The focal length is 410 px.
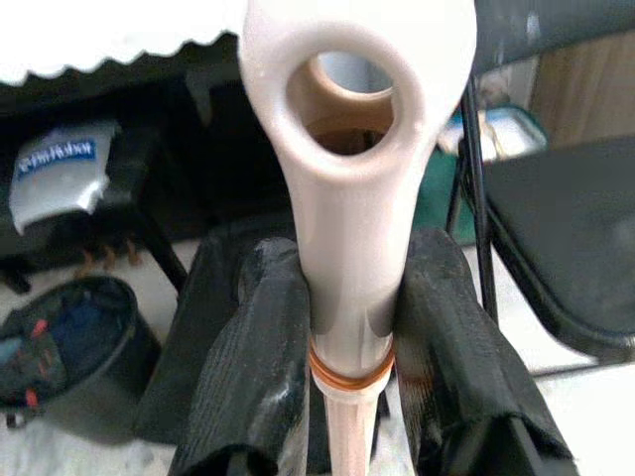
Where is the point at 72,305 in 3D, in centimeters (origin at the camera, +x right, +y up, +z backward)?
(-48.3, -13.3, -78.9)

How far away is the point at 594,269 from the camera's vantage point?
18.92 inches

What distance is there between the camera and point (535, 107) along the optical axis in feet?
4.054

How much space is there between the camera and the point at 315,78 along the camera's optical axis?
2.41 inches

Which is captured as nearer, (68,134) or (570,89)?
(68,134)

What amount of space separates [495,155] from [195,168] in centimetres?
69.0

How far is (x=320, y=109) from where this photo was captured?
0.215 feet

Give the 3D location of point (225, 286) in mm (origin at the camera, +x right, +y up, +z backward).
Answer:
(-187, -96, -805)

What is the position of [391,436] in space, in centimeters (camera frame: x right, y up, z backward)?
(13.4, -37.2, -75.5)

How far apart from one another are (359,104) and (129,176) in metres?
0.745

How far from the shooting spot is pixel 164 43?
576mm

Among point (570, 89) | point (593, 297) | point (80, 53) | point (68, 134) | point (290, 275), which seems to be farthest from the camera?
point (570, 89)

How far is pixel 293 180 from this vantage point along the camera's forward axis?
0.065 m

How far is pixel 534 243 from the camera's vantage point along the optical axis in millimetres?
529

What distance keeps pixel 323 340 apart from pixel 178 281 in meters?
0.839

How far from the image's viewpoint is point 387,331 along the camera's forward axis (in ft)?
0.299

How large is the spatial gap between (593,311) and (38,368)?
2.752 ft

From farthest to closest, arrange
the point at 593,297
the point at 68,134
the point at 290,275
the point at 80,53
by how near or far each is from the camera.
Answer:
the point at 68,134 > the point at 80,53 > the point at 593,297 > the point at 290,275

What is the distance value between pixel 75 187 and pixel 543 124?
4.068ft

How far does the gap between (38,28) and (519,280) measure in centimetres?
73.1

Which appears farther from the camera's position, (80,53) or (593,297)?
(80,53)

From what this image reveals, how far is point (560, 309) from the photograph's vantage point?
1.504ft

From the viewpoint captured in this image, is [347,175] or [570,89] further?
[570,89]
